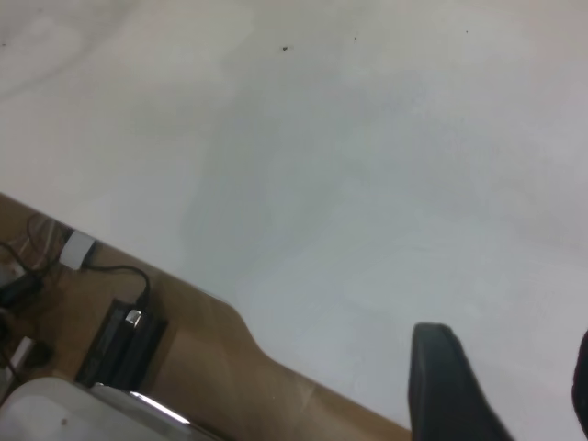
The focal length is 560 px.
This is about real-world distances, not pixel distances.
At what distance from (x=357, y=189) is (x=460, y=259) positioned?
0.345ft

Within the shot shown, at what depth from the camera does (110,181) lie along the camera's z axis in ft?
1.722

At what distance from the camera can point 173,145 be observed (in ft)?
1.737

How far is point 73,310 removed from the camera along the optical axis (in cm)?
145.2

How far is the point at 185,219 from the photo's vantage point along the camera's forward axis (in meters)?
0.504

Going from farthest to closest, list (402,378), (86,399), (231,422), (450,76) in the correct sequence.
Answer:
1. (231,422)
2. (86,399)
3. (450,76)
4. (402,378)

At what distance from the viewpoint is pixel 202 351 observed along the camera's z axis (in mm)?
1372

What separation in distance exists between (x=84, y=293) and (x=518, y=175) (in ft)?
4.068

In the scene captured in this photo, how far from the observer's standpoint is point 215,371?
135.3 centimetres

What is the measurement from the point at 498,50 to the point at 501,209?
158mm

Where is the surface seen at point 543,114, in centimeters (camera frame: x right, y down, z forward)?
(22.4, -9.8, 49.6)

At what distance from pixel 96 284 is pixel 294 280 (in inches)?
43.97

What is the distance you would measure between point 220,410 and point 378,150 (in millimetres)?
994

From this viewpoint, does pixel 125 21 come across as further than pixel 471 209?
Yes

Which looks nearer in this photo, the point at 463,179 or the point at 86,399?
the point at 463,179

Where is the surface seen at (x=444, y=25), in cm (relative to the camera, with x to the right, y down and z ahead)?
(14.8, -19.1, 53.7)

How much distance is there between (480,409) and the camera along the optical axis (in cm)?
9.1

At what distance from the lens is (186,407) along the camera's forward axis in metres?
1.338

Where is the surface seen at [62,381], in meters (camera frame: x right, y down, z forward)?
(-0.324, 0.224, 0.807)

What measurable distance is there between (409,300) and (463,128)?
0.165 metres

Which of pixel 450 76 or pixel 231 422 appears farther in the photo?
pixel 231 422

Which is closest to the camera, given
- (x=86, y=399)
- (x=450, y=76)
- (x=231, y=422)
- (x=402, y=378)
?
(x=402, y=378)

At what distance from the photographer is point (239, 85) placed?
1.777 ft
